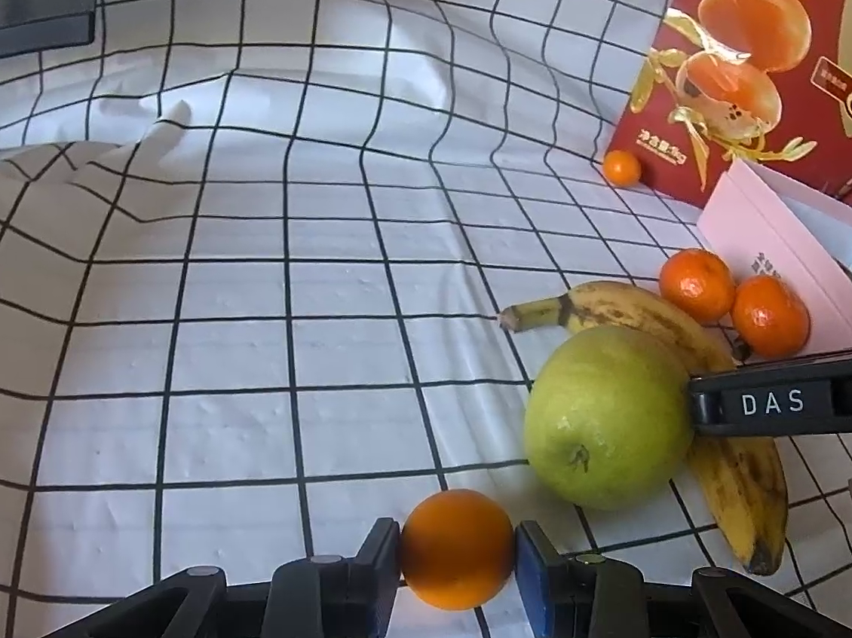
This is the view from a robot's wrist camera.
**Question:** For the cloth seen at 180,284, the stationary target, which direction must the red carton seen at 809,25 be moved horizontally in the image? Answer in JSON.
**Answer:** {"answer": "left"}

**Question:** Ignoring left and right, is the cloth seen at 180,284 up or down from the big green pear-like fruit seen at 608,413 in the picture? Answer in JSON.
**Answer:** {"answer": "up"}

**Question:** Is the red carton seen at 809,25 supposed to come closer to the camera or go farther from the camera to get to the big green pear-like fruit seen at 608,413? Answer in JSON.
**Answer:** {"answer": "closer"}

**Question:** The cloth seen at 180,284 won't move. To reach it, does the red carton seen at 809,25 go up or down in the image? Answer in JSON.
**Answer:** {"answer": "down"}

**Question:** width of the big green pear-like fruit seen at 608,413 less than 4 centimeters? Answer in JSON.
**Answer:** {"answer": false}

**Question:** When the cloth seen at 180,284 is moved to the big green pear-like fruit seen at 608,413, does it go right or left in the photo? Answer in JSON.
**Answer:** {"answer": "right"}

